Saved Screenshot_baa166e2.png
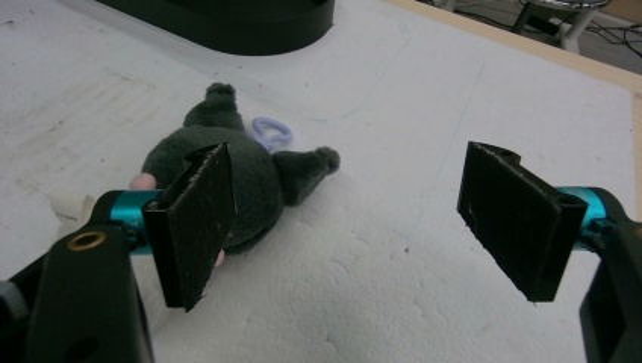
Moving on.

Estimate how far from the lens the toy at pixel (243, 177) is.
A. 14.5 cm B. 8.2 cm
A.
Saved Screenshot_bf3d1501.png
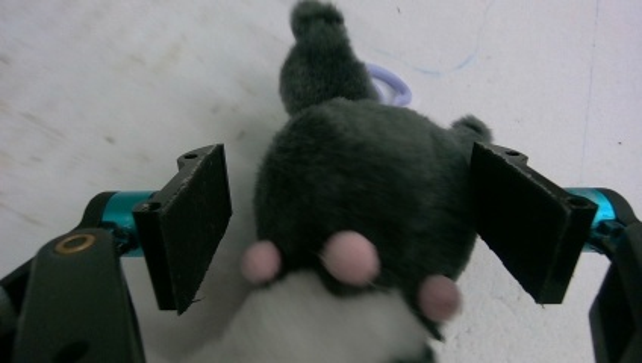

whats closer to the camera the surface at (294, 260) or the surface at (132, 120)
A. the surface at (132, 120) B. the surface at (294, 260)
B.
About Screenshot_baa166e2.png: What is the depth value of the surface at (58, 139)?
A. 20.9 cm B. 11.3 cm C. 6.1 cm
A.
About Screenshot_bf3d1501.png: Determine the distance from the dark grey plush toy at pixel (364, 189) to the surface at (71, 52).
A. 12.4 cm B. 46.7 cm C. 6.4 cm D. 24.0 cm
A.
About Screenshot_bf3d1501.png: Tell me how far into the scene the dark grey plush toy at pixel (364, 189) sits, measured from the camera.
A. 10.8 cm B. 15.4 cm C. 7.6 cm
C.
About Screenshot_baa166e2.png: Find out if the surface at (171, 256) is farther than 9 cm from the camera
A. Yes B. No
B.
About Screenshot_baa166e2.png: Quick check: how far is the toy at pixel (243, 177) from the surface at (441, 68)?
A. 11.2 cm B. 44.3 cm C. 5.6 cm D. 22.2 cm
D.
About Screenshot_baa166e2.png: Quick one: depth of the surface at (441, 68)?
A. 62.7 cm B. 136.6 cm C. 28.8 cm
C.
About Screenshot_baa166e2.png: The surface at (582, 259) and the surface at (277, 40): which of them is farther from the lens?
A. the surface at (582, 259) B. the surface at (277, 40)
B.
